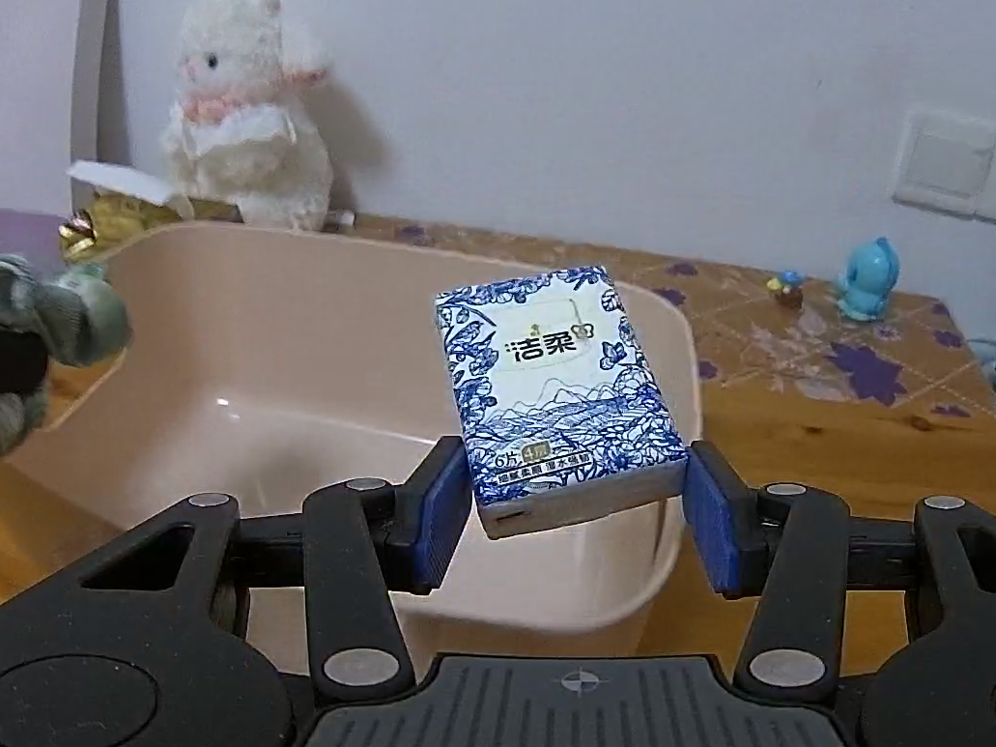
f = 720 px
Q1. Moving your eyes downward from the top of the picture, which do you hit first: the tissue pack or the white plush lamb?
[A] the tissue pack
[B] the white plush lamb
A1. [B] the white plush lamb

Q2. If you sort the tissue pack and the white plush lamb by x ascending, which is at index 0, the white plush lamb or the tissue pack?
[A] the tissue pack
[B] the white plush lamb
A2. [B] the white plush lamb

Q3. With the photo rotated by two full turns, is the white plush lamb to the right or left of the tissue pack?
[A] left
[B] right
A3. [A] left

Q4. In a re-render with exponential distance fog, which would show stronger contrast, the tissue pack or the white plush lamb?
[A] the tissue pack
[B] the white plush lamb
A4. [A] the tissue pack

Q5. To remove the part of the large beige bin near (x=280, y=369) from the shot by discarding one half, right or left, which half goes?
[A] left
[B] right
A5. [A] left

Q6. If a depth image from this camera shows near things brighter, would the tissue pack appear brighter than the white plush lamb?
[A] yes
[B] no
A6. [A] yes

